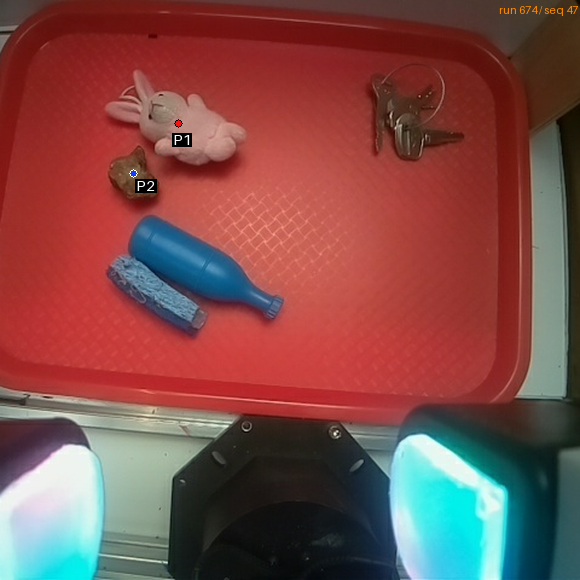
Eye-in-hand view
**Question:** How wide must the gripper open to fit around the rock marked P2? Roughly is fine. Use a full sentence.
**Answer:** From the image, the width of the rock marked P2 is estimated at 3 cm.

